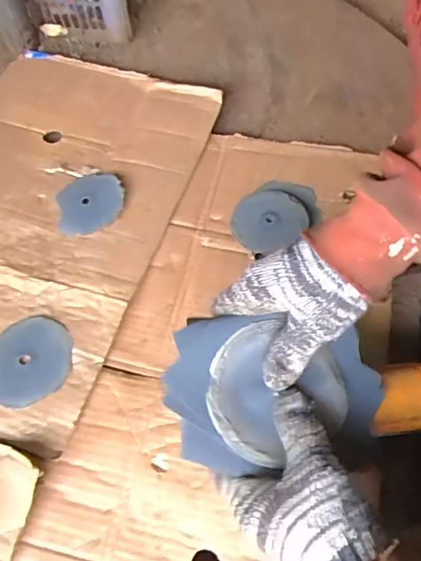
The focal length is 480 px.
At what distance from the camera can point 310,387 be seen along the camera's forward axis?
377 mm

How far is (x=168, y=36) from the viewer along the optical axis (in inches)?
28.32

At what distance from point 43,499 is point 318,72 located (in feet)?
2.056

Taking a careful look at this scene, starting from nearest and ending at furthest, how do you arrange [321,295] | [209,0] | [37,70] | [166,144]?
[321,295] → [166,144] → [37,70] → [209,0]

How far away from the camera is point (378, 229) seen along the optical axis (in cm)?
32.7

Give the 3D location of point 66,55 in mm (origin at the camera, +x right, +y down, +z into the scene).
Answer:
(-211, -329, 705)

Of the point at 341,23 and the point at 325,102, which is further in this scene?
the point at 341,23

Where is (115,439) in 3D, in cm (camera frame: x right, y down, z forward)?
(-8.8, 14.7, 44.8)

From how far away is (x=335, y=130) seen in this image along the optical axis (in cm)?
62.5

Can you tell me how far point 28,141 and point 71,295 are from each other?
0.767ft

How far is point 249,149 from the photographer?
0.608 meters

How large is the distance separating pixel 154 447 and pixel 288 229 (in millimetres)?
270

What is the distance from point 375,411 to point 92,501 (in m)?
0.255

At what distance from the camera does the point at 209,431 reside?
356 mm

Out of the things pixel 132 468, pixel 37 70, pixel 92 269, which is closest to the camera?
pixel 132 468

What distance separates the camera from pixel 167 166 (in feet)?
1.952

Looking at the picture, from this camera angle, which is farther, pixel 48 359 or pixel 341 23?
pixel 341 23

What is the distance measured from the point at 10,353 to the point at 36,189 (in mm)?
206

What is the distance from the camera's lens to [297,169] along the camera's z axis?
0.590 metres

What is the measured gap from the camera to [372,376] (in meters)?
0.398

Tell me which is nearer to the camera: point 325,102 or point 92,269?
point 92,269

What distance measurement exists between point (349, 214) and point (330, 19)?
525 mm

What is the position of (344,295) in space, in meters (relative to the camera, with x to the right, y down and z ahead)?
(0.092, 0.011, 0.337)
